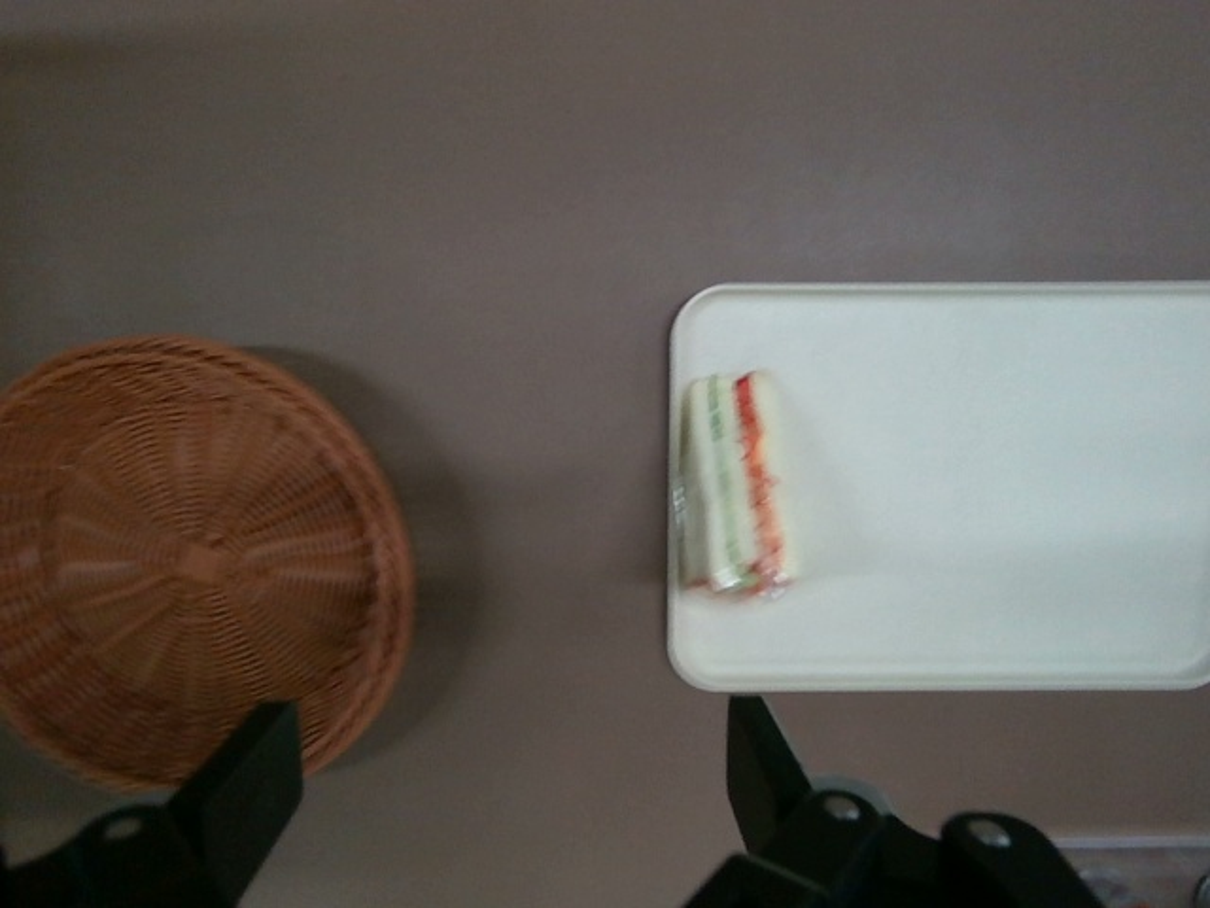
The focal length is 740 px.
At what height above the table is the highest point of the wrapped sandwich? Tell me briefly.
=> It reaches 10.0 cm.
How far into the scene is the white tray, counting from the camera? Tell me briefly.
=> I'd estimate 48.1 cm.
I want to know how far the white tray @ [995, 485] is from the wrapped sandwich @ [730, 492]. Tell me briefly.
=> Roughly 19.5 cm in a straight line.
